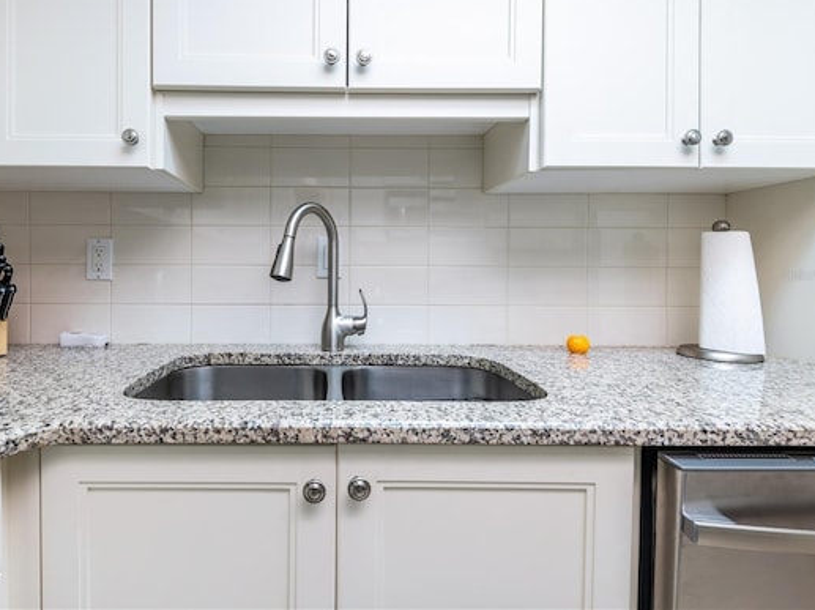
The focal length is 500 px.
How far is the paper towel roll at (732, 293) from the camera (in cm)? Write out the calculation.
Endpoints: (732, 229), (732, 353)
Real size ≈ 29.6 cm
Size in pixels = 353 - 229 = 124 px
Depth = focal length · real size / size in pixels = 500 · 29.6 / 124 = 119.4 cm
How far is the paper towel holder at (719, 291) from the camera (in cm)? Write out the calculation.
Endpoints: (745, 231), (719, 363)
Real size ≈ 32.7 cm
Size in pixels = √((745 - 719)² + (363 - 231)²) = 135 px
Depth = focal length · real size / size in pixels = 500 · 32.7 / 135 = 121.1 cm
